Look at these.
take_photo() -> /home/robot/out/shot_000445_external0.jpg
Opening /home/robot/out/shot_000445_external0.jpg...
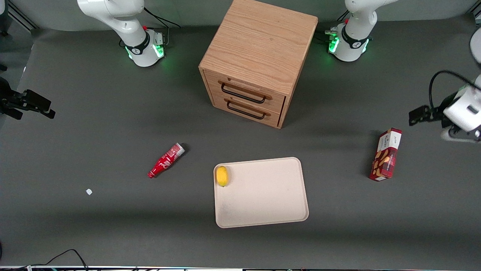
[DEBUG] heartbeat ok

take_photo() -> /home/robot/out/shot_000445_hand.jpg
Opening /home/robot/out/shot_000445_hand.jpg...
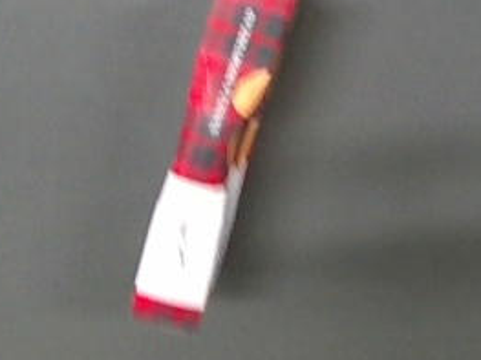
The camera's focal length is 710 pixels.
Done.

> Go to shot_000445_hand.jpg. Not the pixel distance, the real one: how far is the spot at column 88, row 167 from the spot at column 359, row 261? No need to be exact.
202mm
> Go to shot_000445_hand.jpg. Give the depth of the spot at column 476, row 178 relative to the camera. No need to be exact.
482mm
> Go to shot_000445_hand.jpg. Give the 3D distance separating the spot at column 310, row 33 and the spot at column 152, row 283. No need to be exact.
193mm
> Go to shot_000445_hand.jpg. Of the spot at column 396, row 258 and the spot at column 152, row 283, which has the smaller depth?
the spot at column 152, row 283
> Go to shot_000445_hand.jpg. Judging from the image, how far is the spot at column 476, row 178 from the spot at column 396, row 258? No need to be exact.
79mm
